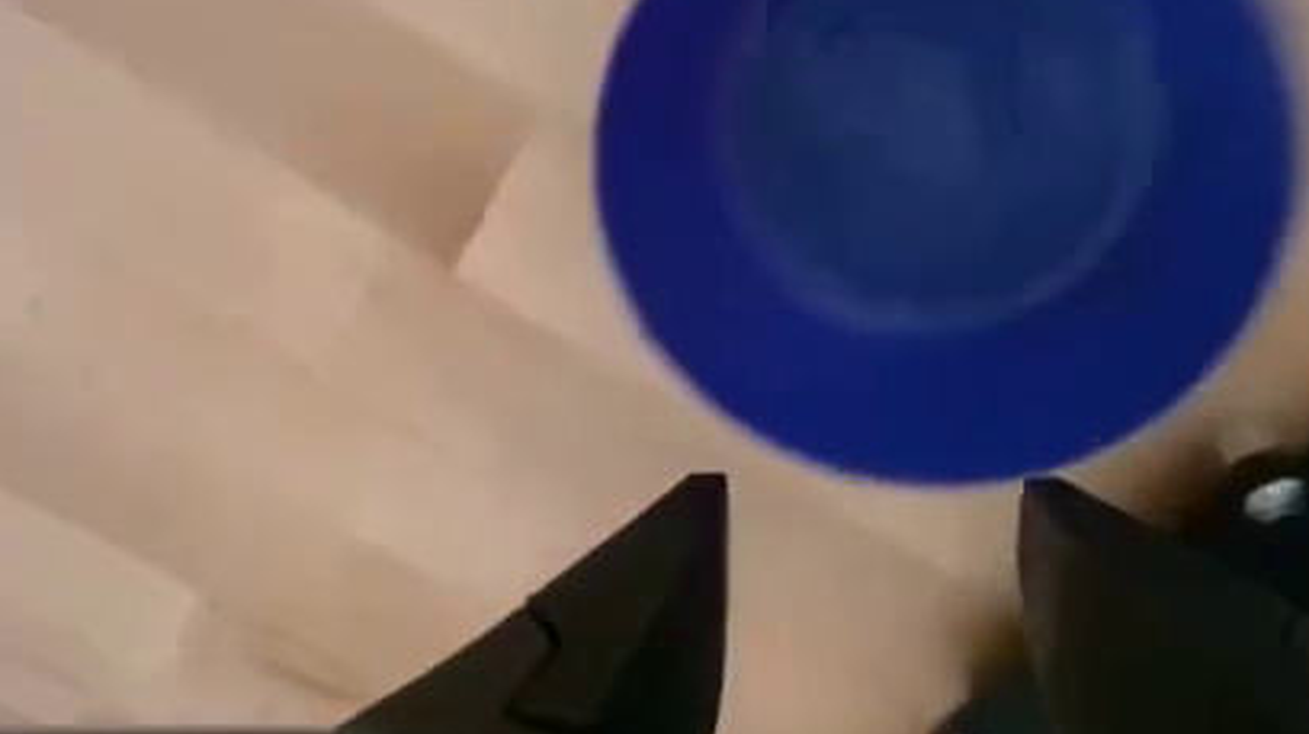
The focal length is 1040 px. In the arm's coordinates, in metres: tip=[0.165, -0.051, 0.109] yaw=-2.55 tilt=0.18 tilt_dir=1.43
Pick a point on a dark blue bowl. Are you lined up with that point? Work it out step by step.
Dark blue bowl: at (944, 100)
Spot straight below the gripper: (910, 169)
Error right in the picture ≈ 0.006 m
Error up in the picture ≈ 0.015 m
Picture right, in the arm's axes = (cos(yaw), sin(yaw)) = (cos(-2.55), sin(-2.55)) = (-0.830, -0.558)
Picture up, in the arm's axes = (-sin(yaw), cos(yaw)) = (0.558, -0.830)
Move = error right × picture right + error up × picture up = 0.006 × (-0.830, -0.558) + 0.015 × (0.558, -0.830) = (0.003, -0.016) m
New position = tip + move = (0.165, -0.051) + (0.003, -0.016) = (0.168, -0.067) m
Length of the move = √(0.003² + (-0.016)²) = 0.016 m
Lined up (within 0.02 m)? 0.016 < 0.02, so yes
